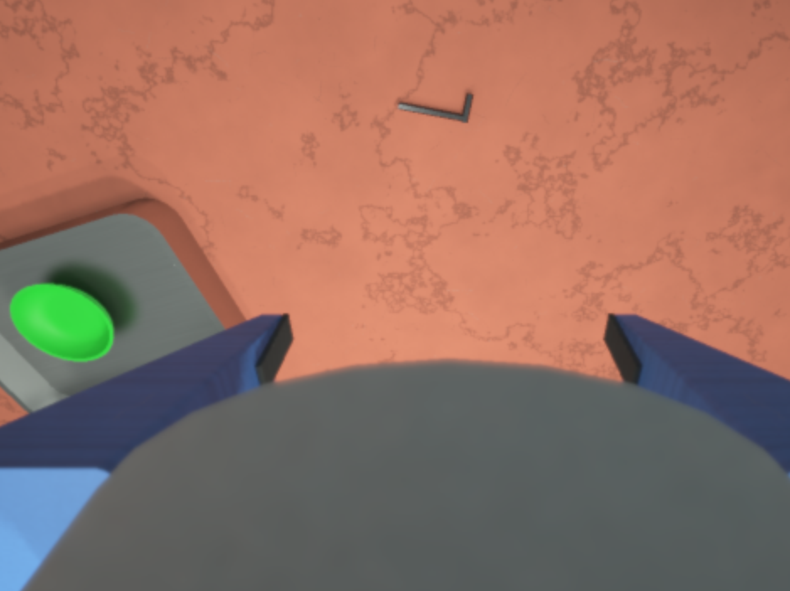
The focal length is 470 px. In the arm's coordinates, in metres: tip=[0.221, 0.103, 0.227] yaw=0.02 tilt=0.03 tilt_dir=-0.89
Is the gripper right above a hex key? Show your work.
Hex key: at (442, 113)
Where the gripper would land: (441, 101)
Error right in the picture ≈ 0.001 m
Error up in the picture ≈ -0.008 m
Picture right, in the arm's axes = (cos(yaw), sin(yaw)) = (cos(0.02), sin(0.02)) = (1.000, 0.020)
Picture up, in the arm's axes = (-sin(yaw), cos(yaw)) = (-0.020, 1.000)
Move = error right × picture right + error up × picture up = 0.001 × (1.000, 0.020) + (-0.008) × (-0.020, 1.000) = (0.001, -0.008) m
Goal = tip + move = (0.221, 0.103) + (0.001, -0.008) = (0.222, 0.095) m
Distance to move = √(0.001² + (-0.008)²) = 0.008 m
Lined up (within 0.02 m)? 0.008 < 0.02, so yes
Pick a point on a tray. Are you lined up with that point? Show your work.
Tray: at (90, 268)
Where the gripper would land: (441, 101)
Error right in the picture ≈ -0.313 m
Error up in the picture ≈ -0.140 m
Picture right, in the arm's axes = (cos(yaw), sin(yaw)) = (cos(0.02), sin(0.02)) = (1.000, 0.020)
Picture up, in the arm's axes = (-sin(yaw), cos(yaw)) = (-0.020, 1.000)
Move = error right × picture right + error up × picture up = -0.313 × (1.000, 0.020) + (-0.140) × (-0.020, 1.000) = (-0.310, -0.146) m
Goal = tip + move = (0.221, 0.103) + (-0.310, -0.146) = (-0.089, -0.043) m
Distance to move = √((-0.310)² + (-0.146)²) = 0.343 m
Lined up (within 0.02 m)? 0.343 ≥ 0.02, so no
